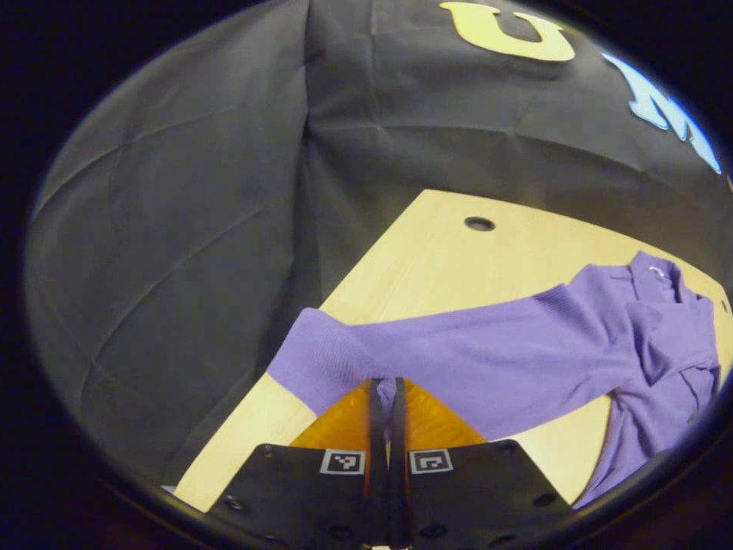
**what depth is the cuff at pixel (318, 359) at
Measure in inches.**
approximately 7.0 in

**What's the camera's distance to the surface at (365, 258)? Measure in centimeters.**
approximately 34.9 cm

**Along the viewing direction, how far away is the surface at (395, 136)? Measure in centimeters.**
approximately 54.4 cm

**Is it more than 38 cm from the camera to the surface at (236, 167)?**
yes

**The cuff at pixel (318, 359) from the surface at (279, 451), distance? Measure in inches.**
approximately 4.6 in

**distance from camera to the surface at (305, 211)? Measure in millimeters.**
approximately 811 mm

